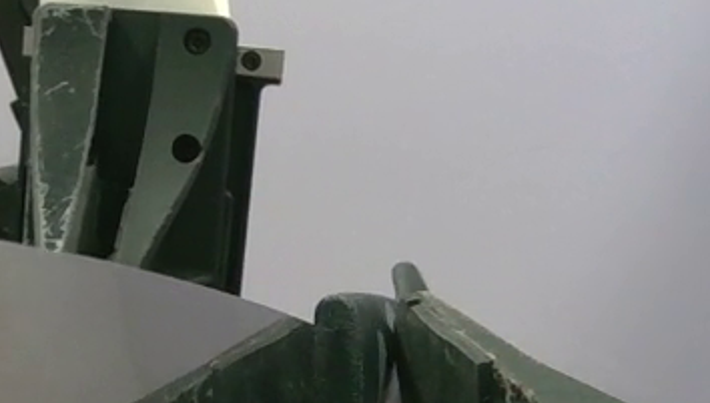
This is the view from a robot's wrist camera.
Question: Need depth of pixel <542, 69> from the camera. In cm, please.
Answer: 67.4

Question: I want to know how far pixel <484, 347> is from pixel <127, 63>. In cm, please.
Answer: 16.1

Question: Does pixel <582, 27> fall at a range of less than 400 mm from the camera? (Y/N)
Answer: N.

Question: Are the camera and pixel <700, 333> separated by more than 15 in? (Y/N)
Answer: Y.

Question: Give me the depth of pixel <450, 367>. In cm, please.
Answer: 11.9

